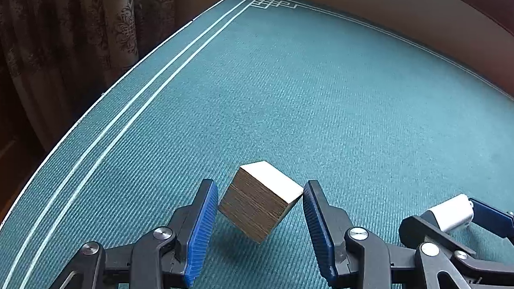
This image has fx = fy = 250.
- open gripper how much for the small cube? Tell me briefly.
- About 3.2 centimeters, judging by the image.
- What's the distance between the small cube at (x=260, y=206) and the teal desk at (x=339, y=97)? Tell me briefly.
- Around 15.3 centimeters, point to point.
